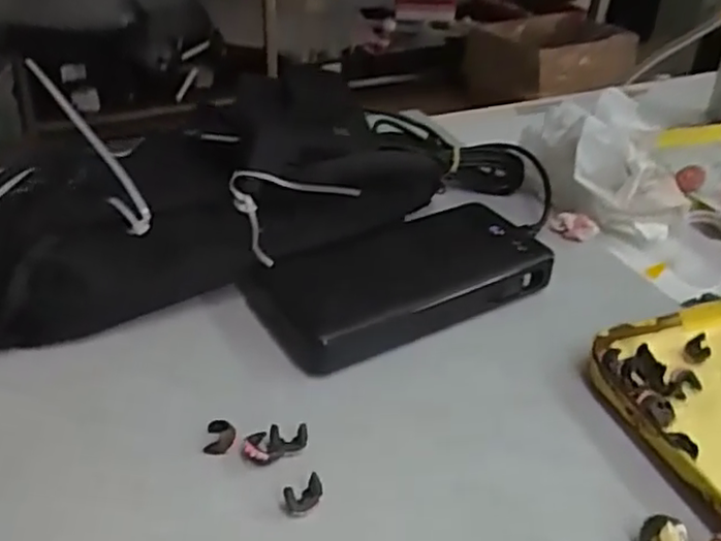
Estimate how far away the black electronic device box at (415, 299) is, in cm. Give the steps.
Edge pixels: (267, 329), (545, 245)
Actual size ≈ 15.8 cm
Size in the image = √((545 − 267)² + (329 − 245)²) = 290 px
Focal length ≈ 690 px
Distance = focal length × actual size ÷ size in the image = 690 × 15.8 ÷ 290 = 37.6 cm
